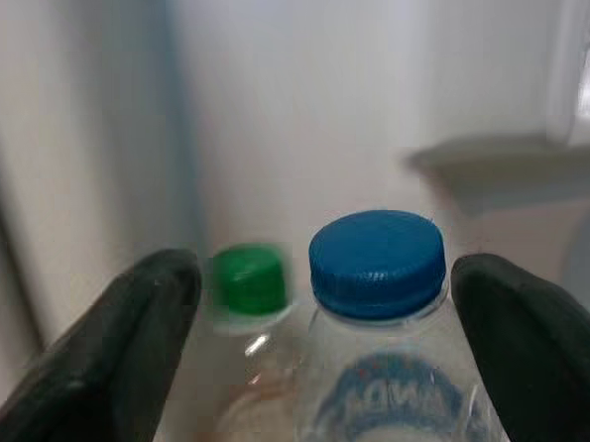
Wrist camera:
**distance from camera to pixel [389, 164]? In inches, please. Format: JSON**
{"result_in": 6.7}

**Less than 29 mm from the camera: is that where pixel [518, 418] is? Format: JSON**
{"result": false}

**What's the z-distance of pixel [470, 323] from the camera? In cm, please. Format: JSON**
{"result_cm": 8.3}

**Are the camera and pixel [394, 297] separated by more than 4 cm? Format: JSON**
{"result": true}

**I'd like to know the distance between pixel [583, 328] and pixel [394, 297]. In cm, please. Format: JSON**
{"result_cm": 2.9}

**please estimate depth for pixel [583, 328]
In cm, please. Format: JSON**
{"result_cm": 6.1}

